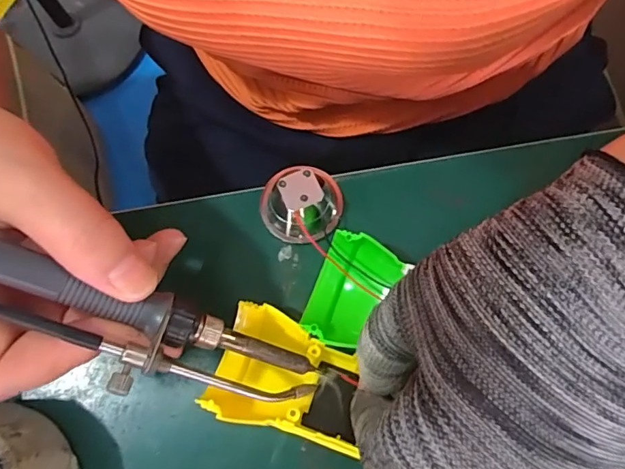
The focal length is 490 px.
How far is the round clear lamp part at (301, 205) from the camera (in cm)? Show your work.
Opposite edges: (259, 204), (344, 204)
Actual size: about 4.4 cm
Apparent size = 344 - 259 = 85 px
Distance from the camera = focal length * actual size / apparent size = 490 * 4.4 / 85 = 25.4 cm
